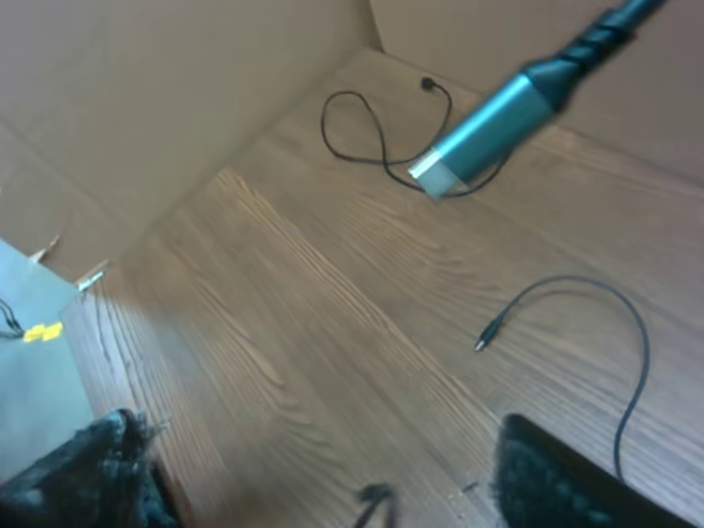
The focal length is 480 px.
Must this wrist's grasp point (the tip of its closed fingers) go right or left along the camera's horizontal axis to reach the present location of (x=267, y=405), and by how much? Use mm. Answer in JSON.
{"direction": "left", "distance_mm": 107}

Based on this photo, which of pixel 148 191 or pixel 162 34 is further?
pixel 148 191

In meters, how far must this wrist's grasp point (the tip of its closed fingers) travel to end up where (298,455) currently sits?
0.52

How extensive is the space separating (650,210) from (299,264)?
469 mm

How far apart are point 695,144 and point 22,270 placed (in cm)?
327.2

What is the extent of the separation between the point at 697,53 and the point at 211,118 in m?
0.72

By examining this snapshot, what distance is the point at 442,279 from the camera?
0.64 m

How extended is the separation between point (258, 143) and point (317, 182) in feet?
0.64

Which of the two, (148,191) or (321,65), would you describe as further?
(321,65)

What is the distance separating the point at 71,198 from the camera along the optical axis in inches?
31.58

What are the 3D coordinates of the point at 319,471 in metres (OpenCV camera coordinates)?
(-0.039, 0.244, 0.558)

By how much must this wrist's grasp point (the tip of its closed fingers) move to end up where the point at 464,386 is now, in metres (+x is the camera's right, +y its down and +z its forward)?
(0.134, 0.107, 0.462)

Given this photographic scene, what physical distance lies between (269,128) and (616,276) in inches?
26.29

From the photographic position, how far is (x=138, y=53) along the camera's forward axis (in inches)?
28.94

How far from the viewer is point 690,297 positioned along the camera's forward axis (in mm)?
530

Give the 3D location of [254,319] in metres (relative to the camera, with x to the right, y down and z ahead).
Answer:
(-0.146, 0.082, 0.706)

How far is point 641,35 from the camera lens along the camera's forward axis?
51.5cm

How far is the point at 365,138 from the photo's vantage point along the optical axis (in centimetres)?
83.4

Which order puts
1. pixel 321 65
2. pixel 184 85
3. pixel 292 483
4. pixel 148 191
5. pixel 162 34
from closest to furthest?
pixel 292 483 → pixel 162 34 → pixel 184 85 → pixel 148 191 → pixel 321 65

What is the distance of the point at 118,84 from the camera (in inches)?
29.28

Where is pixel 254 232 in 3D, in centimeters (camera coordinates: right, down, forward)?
(-16.6, -5.4, 80.2)

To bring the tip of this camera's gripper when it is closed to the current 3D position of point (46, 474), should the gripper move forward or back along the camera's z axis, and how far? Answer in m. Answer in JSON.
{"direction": "back", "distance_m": 0.030}

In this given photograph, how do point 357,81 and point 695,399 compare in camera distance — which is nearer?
point 695,399

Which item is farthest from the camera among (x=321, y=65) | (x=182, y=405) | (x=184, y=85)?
(x=321, y=65)

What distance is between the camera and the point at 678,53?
500 millimetres

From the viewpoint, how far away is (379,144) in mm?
813

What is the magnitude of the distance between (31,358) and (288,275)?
2275 millimetres
